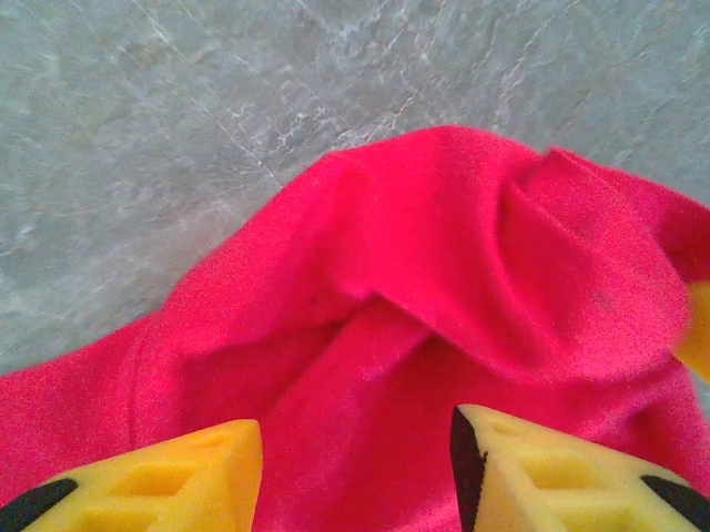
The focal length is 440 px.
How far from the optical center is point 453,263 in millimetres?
126

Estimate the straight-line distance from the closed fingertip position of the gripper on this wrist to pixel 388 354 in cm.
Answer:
3.6

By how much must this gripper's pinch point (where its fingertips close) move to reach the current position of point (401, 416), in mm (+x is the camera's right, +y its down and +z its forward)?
(14, 9, 34)

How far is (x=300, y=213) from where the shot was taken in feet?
0.409

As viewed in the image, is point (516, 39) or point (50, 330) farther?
point (516, 39)

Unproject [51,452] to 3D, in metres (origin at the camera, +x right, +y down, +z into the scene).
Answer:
(-0.073, 0.046, 0.106)

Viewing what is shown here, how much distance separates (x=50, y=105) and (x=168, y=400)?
8.8 centimetres

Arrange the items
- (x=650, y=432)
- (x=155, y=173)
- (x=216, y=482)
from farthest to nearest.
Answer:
(x=650, y=432) → (x=155, y=173) → (x=216, y=482)

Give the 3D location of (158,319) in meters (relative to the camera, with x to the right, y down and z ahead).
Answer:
(-0.051, 0.014, 0.115)

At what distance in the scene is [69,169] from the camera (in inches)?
4.77

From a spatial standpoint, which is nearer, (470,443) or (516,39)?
(470,443)

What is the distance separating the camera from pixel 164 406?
11.0 cm

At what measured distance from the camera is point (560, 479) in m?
0.071

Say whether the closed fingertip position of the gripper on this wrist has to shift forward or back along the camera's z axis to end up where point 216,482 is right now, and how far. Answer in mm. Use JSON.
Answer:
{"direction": "back", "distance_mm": 26}

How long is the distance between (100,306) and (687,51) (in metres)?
0.289

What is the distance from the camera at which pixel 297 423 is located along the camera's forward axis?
118 millimetres

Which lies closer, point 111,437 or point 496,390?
point 111,437

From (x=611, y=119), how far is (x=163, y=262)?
0.200 m

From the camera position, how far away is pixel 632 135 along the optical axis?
202 mm

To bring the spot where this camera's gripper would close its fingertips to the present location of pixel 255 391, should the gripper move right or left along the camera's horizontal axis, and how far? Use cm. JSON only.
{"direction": "left", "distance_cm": 2.8}

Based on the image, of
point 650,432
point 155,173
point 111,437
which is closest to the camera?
point 111,437

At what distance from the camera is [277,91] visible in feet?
0.473

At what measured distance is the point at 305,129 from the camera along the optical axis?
5.77 inches

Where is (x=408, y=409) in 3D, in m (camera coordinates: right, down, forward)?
(0.017, 0.042, 0.129)

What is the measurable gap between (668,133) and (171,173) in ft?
0.745

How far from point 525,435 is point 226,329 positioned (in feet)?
0.244

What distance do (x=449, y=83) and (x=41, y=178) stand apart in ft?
0.463
